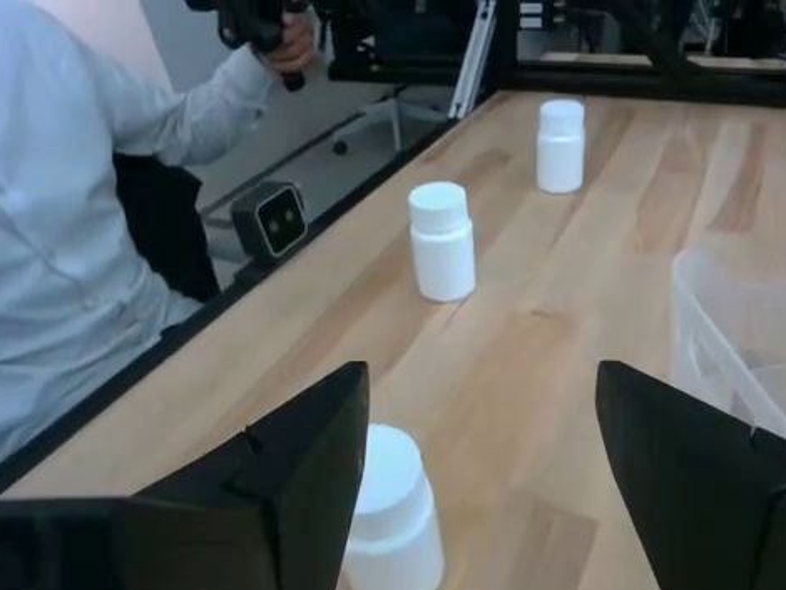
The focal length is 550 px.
If the bottle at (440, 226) were moved to the right, would it end up farther from the gripper? Answer in JSON. Answer: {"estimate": false}
Taking the bottle as the fixed target, in which direction, right or left, must the white cap at (559, 111) travel within the frame? Answer in JSON. Answer: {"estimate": "left"}
To bring the bottle over to the white cap at (559, 111), does the robot need to move it down or up in the image? Answer in JSON. Answer: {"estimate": "up"}
